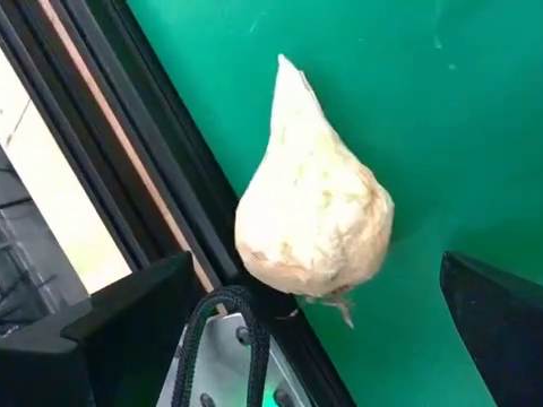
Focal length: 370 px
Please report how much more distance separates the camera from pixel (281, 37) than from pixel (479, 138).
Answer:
around 24 millimeters
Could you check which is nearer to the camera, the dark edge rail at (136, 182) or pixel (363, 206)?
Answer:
pixel (363, 206)
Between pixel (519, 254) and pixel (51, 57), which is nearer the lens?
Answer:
pixel (519, 254)
